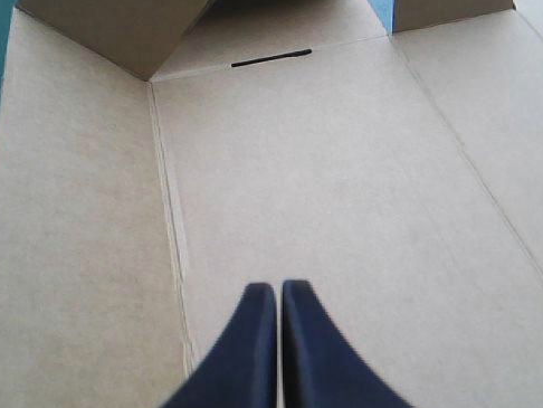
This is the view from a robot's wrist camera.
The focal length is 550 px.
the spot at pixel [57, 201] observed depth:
256 mm
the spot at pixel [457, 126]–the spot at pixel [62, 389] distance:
260 mm
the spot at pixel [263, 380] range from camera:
81 mm
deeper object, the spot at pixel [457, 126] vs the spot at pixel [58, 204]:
the spot at pixel [457, 126]
